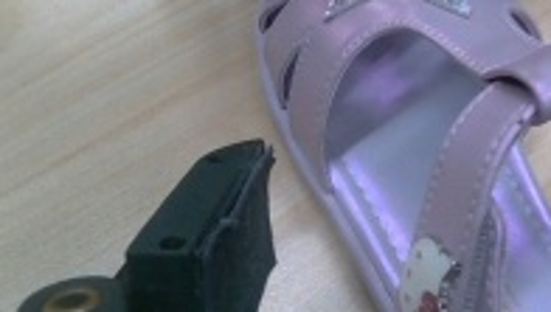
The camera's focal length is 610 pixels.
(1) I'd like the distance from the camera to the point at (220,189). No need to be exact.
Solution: 3 in.
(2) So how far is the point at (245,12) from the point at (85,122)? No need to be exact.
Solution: 2 in.
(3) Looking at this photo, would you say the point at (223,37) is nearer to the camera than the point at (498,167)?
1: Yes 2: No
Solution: 2: No
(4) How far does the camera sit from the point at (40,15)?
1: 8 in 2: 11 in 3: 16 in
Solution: 1: 8 in
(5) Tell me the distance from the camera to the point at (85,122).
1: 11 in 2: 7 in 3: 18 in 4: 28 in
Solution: 2: 7 in
